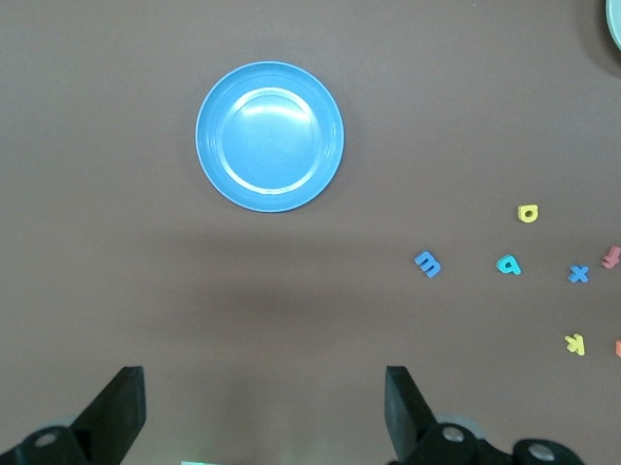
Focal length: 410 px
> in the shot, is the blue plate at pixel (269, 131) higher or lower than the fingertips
higher
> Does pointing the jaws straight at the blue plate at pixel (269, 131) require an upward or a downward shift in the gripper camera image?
up
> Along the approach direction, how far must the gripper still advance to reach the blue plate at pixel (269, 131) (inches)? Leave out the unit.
16.1
